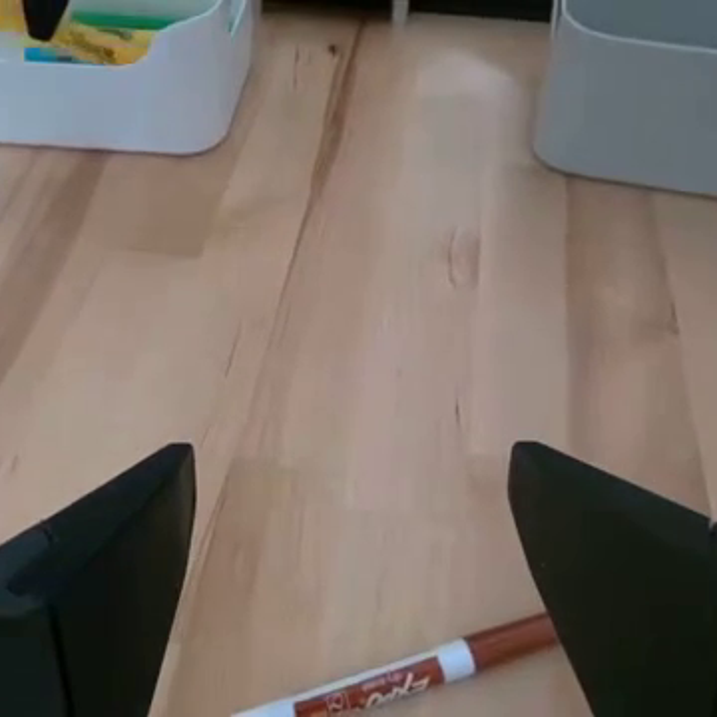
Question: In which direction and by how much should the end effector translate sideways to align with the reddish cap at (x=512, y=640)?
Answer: 6.1 cm right

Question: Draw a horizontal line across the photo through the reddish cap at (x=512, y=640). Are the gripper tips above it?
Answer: yes

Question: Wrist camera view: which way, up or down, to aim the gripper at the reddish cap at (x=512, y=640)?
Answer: down

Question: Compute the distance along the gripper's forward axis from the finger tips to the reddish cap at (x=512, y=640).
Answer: 7.5 cm

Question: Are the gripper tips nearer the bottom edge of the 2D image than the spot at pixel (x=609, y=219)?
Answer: yes

